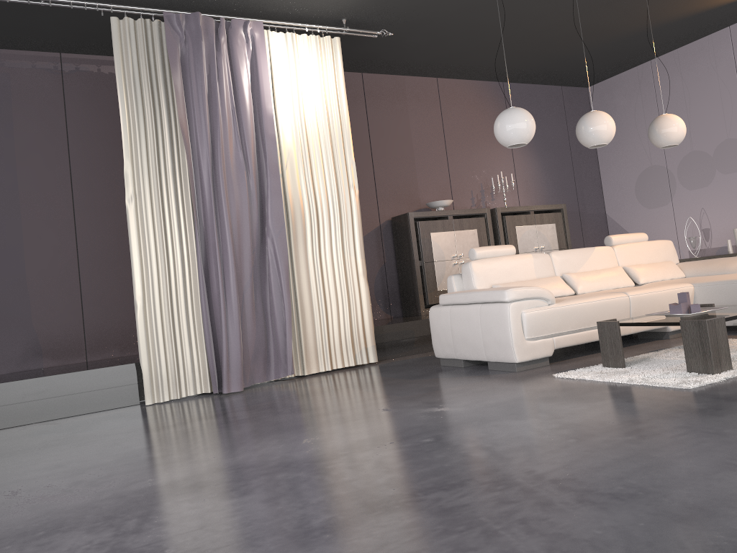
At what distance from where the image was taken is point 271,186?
497 centimetres

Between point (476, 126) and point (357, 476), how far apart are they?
6.08 metres

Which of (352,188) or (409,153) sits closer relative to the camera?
(352,188)

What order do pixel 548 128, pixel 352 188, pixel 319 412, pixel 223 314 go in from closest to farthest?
pixel 319 412 → pixel 223 314 → pixel 352 188 → pixel 548 128

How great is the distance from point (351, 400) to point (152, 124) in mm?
2546

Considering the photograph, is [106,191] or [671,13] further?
[671,13]

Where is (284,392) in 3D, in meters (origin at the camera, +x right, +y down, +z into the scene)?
(-0.58, 1.01, 4.38)

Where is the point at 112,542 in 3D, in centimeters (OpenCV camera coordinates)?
(-73, 85, 182)

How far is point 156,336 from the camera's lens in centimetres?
457

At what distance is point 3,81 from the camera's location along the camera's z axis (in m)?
5.35

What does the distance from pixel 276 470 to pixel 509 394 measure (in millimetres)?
1446

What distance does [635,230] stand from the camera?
8157 mm

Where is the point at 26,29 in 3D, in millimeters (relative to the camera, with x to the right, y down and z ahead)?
(-2719, -1717, 5075)

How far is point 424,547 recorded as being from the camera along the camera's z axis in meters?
1.53

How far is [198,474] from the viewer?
8.05 feet

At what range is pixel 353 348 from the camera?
530cm

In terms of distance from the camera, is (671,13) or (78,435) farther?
(671,13)

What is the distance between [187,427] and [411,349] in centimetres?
264

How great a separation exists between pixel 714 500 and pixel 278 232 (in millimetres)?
3764

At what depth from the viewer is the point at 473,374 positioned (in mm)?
4149

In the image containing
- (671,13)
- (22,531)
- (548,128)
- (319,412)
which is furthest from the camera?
(548,128)

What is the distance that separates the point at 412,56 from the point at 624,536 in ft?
19.3

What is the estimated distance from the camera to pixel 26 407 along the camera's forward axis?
14.1 feet
